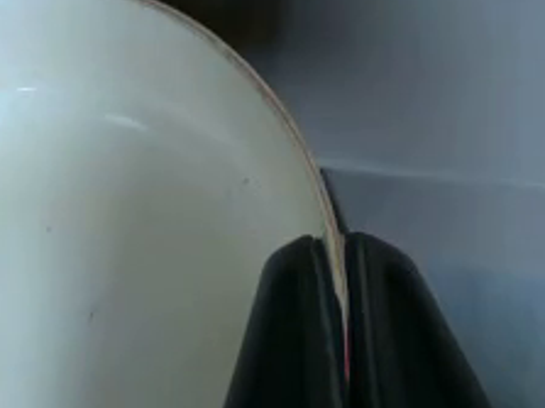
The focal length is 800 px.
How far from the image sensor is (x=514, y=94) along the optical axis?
57.5cm

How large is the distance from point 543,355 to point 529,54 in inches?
16.70

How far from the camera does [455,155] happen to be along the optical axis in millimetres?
577

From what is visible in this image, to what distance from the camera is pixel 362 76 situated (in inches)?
24.43

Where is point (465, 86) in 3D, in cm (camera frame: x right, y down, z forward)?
(14.0, -8.4, 58.9)

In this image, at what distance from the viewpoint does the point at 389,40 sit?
621mm

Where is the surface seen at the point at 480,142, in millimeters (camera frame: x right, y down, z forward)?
(148, -42, 573)

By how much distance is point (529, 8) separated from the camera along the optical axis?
58.9 centimetres

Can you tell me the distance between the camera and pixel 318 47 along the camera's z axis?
64.0 cm

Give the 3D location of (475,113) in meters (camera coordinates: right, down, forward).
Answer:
(0.146, -0.064, 0.581)

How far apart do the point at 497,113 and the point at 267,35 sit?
0.197 meters

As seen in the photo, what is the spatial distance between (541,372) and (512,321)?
0.065 meters

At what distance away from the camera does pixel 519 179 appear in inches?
21.82

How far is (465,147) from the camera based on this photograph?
1.888 ft

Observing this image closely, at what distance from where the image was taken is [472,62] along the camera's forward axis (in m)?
0.592

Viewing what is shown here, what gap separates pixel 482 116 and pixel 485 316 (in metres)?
0.392
